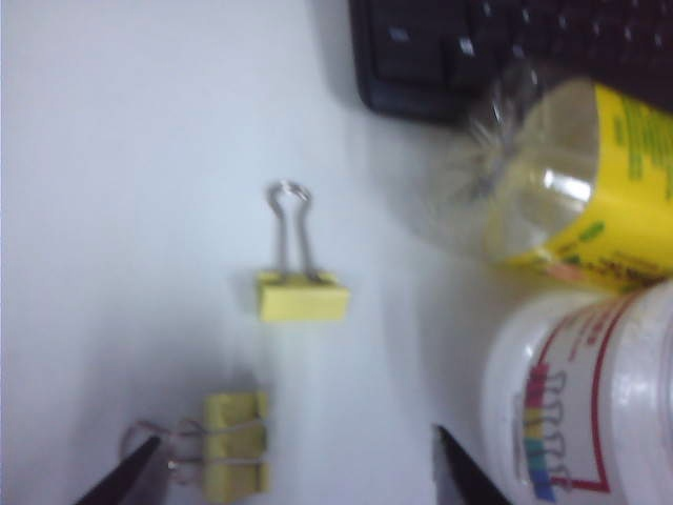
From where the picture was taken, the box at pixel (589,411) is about 0.13 meters away.
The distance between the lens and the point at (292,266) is 0.16 meters.
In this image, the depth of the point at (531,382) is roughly 0.15 meters.
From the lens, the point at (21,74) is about 0.15 meters away.
